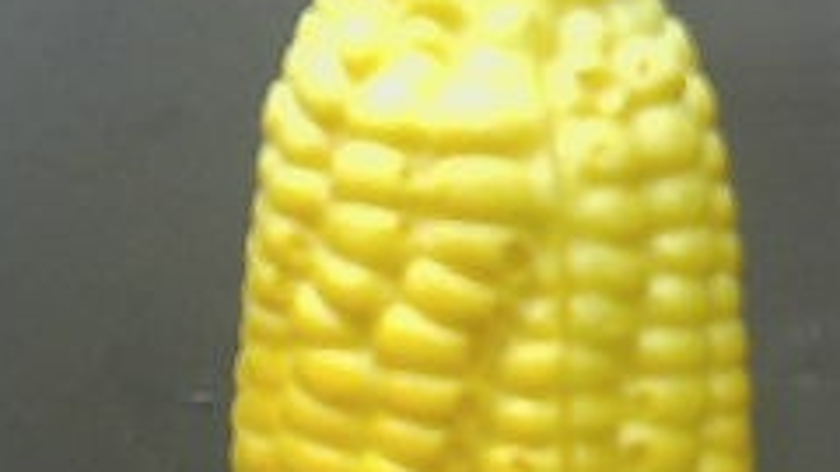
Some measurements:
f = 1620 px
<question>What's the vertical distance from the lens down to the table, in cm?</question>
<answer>It's 17.2 cm up.</answer>
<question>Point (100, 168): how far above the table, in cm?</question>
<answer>It's 0.0 cm up.</answer>
